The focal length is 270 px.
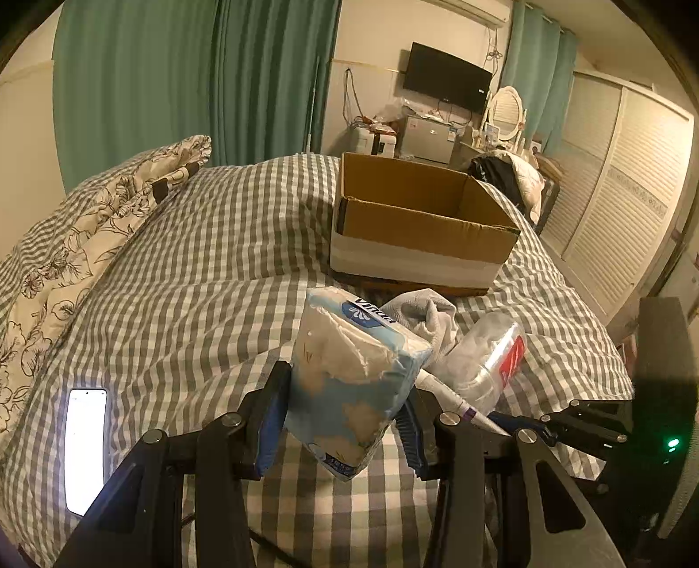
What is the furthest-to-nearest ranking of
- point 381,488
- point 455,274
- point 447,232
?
point 455,274, point 447,232, point 381,488

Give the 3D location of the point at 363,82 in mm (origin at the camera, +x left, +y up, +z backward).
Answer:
(-123, 1541, -1659)

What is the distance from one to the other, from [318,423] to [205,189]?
0.541 metres

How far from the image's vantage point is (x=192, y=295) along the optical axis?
289 millimetres

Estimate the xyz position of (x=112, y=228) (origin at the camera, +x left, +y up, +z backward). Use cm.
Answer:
(36.2, 9.3, -29.3)

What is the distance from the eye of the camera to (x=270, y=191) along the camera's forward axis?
0.395 m

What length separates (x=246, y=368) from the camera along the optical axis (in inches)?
7.22

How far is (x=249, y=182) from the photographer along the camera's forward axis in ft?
1.329

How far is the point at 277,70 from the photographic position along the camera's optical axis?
1.542 meters

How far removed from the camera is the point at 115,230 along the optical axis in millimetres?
300

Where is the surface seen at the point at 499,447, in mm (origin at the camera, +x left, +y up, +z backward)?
(-46, -48, -61)

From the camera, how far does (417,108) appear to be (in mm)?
1767

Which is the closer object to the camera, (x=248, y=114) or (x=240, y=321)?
(x=240, y=321)

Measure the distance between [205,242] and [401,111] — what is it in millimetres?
1948

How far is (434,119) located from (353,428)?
6.679 feet

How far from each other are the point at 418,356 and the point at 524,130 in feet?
9.006

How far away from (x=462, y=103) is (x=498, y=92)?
386 millimetres

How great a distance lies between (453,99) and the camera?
1711 millimetres

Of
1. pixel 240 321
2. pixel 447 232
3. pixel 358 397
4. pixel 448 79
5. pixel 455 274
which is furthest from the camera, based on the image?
pixel 448 79

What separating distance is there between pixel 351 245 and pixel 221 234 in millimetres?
214

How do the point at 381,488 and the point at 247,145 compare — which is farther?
the point at 247,145

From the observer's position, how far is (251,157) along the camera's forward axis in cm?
198.8

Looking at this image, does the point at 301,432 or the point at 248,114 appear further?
the point at 248,114
